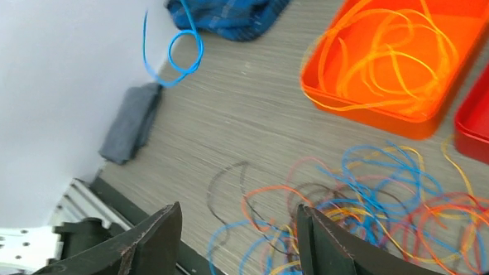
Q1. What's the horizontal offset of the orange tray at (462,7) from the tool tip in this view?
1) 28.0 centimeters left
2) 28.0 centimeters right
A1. 2) 28.0 centimeters right

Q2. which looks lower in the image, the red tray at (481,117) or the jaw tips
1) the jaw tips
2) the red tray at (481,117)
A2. 1) the jaw tips

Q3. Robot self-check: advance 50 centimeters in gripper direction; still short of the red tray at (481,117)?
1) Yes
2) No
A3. 2) No

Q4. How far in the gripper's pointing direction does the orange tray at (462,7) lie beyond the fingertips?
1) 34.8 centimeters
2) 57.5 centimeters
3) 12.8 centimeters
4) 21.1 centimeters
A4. 1) 34.8 centimeters

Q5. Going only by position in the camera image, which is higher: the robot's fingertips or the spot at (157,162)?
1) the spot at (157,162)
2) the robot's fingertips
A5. 1) the spot at (157,162)

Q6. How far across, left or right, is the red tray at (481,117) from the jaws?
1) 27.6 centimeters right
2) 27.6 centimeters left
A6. 1) 27.6 centimeters right

